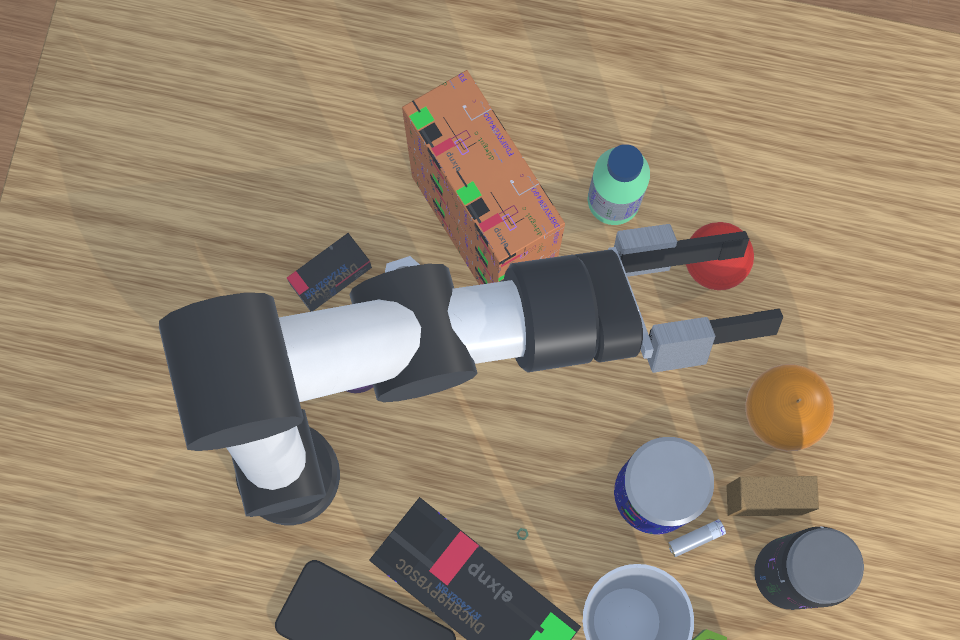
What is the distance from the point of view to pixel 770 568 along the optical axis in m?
1.274

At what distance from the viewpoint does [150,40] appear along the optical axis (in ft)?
4.774

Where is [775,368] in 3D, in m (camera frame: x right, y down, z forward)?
(0.259, 0.042, 1.340)

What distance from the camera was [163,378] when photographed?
1389mm

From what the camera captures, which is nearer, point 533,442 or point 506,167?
point 506,167

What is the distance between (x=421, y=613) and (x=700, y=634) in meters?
0.244

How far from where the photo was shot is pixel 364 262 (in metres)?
1.380

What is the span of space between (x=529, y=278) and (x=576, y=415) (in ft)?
1.332

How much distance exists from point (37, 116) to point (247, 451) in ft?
1.882

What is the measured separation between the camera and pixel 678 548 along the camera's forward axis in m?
1.344

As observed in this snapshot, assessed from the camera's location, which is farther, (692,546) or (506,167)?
(692,546)

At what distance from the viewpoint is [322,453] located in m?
1.340

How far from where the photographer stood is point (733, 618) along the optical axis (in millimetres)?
1346

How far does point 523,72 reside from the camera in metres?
1.449

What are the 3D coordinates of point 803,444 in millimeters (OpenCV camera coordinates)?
(280, 108, 1327)

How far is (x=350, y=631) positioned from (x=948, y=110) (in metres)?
0.734

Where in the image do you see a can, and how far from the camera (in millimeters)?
(664, 485), 1260 millimeters

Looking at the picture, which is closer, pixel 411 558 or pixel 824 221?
pixel 411 558
